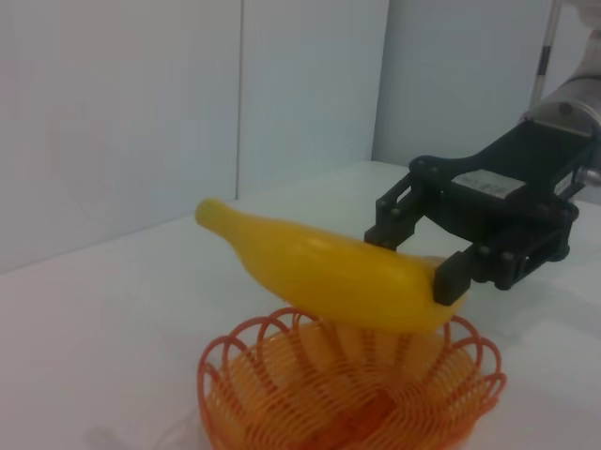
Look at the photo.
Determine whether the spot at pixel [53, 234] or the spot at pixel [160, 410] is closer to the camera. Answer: The spot at pixel [160, 410]
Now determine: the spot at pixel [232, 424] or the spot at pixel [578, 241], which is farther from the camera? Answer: The spot at pixel [578, 241]
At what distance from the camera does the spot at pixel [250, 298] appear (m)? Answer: Approx. 0.458 m
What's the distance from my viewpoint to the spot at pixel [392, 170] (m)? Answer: Approx. 0.922 m
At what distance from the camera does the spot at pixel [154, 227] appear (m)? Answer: Approx. 0.597 m
